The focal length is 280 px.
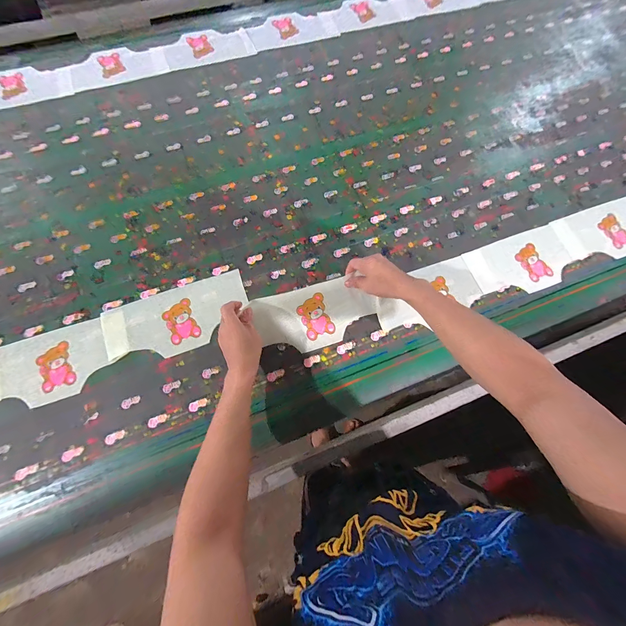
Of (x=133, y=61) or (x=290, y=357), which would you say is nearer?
(x=290, y=357)

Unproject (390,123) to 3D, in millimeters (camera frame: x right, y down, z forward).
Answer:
(201, -494, 722)

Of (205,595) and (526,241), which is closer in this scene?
(205,595)

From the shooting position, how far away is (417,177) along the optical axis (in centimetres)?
68.7

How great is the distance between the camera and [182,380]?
54.0 cm

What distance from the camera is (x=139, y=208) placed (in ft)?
2.088

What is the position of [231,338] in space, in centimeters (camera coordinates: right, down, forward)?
(-13.9, 4.4, 47.4)

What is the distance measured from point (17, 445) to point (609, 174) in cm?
143.2

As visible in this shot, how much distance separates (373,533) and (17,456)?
0.619 m

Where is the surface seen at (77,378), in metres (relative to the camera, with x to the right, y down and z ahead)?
(-0.451, 0.127, 0.531)

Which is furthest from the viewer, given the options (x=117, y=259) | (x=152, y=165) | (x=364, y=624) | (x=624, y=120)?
(x=624, y=120)

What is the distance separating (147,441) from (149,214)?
48.3cm

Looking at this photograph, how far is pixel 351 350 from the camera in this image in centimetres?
56.7

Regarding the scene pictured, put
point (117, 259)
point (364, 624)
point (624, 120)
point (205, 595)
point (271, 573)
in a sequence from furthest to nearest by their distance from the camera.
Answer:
1. point (271, 573)
2. point (624, 120)
3. point (117, 259)
4. point (205, 595)
5. point (364, 624)

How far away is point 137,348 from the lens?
55.3 centimetres

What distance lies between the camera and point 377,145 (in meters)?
0.703

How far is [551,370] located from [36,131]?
45.91 inches

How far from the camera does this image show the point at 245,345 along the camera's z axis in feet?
1.535

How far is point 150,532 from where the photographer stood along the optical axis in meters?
0.481

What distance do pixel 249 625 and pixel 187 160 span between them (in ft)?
2.716

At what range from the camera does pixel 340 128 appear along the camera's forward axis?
723 millimetres

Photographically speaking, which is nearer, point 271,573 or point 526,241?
point 526,241

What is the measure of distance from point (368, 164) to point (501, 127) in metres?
0.388
